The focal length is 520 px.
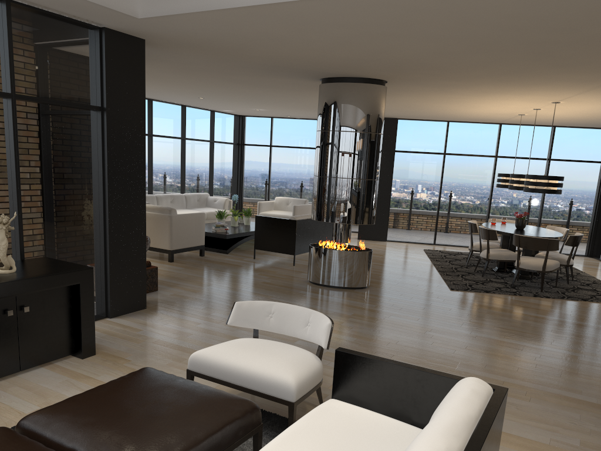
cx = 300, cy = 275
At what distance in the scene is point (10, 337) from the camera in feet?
12.1

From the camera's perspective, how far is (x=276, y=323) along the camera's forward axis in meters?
3.63

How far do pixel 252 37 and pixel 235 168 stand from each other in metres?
8.60

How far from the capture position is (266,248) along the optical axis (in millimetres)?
8689

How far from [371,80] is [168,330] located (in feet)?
13.1

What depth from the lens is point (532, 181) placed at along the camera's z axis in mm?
7728

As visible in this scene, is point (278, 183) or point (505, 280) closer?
point (505, 280)

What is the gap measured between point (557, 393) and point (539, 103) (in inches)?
213

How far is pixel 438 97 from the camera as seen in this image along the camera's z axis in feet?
25.8

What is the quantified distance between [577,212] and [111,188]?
397 inches

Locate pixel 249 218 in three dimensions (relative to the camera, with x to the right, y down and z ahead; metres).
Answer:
(-1.03, -1.16, 10.53)

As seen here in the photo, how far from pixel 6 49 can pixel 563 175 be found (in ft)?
35.2

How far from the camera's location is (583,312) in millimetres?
6609

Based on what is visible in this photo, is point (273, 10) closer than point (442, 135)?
Yes

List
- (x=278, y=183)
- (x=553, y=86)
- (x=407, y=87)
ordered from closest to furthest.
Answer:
(x=553, y=86) → (x=407, y=87) → (x=278, y=183)

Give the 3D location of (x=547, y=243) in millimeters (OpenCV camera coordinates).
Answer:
(3529, -445, 7392)

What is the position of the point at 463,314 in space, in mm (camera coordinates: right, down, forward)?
(1938, 467, 6166)

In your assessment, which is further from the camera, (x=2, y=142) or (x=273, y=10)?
(x=2, y=142)

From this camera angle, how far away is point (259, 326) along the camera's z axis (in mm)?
3653

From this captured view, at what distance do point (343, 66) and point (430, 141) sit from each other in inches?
240

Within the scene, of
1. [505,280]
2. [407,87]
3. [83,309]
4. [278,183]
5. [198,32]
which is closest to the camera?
[83,309]

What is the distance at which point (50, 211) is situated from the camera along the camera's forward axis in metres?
4.58

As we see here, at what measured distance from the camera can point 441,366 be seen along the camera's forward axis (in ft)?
14.7
